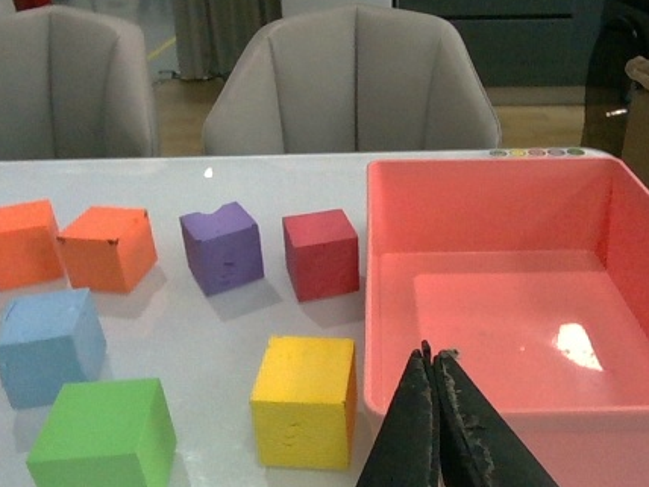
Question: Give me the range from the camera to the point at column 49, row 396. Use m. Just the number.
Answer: 0.464

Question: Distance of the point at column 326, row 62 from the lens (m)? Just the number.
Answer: 1.032

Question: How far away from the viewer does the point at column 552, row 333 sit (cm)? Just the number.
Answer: 50.8

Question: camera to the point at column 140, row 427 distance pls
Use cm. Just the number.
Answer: 36.3

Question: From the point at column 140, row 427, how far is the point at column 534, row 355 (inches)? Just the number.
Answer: 12.0

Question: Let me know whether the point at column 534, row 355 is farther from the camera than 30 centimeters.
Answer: Yes

